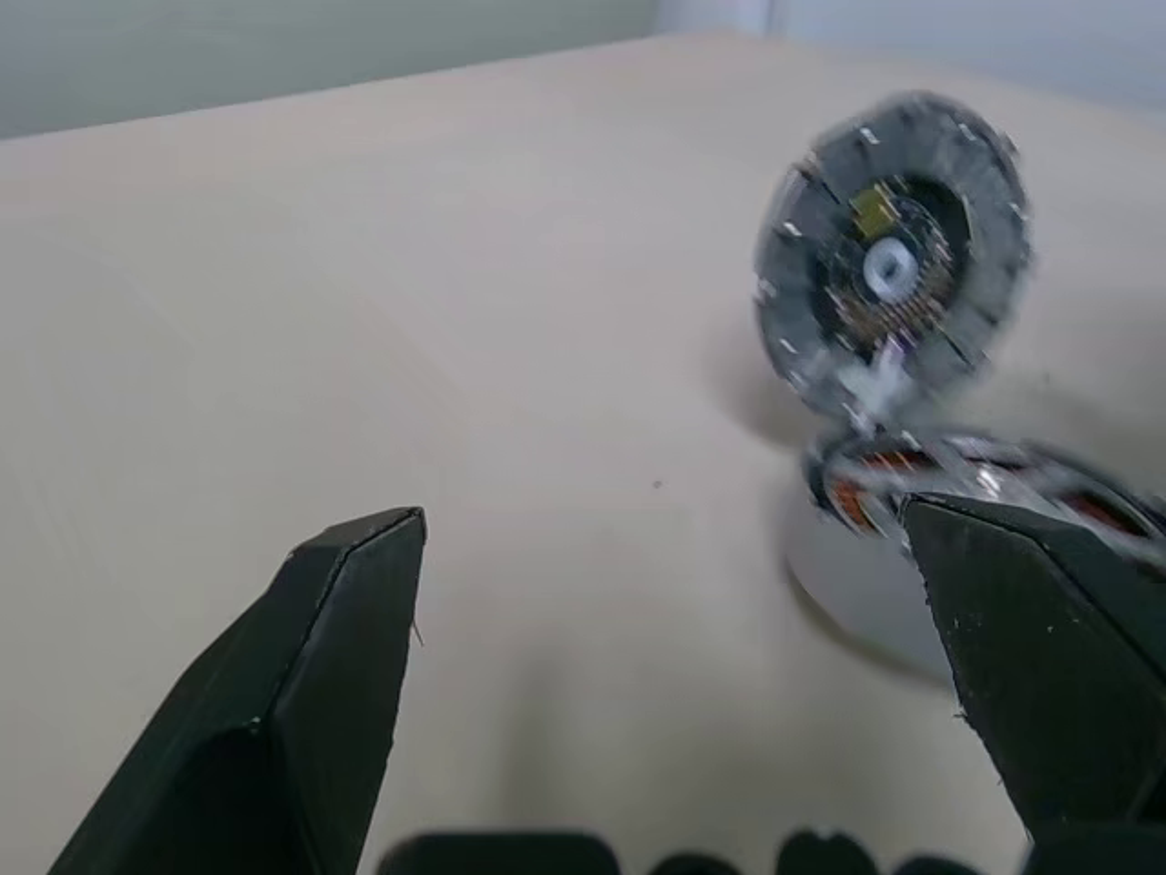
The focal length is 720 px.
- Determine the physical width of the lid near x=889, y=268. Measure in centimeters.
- 7.1 cm or so.
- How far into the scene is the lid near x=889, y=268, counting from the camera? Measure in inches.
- The depth is 7.7 in.
